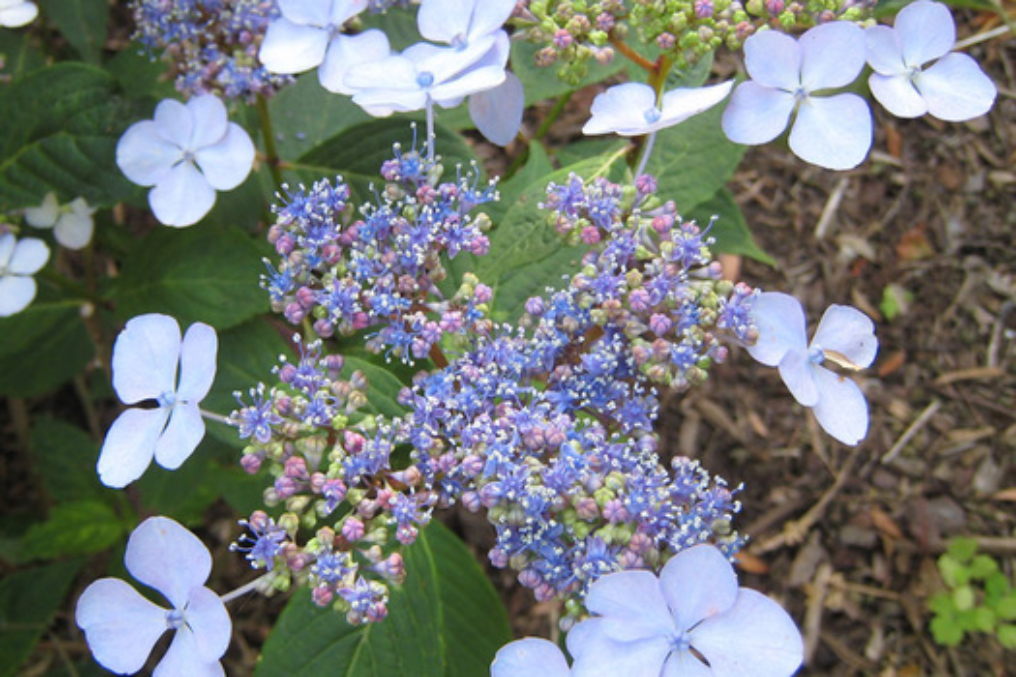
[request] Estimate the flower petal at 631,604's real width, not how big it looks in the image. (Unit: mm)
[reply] 18 millimetres
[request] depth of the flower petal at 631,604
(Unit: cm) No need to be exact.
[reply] 31 centimetres
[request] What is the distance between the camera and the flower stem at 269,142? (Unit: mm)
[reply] 417 millimetres
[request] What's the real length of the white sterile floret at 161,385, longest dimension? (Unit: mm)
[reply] 35 millimetres
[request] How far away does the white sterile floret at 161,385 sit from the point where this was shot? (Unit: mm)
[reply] 335 millimetres
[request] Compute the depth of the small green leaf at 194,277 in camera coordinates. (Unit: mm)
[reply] 416 millimetres
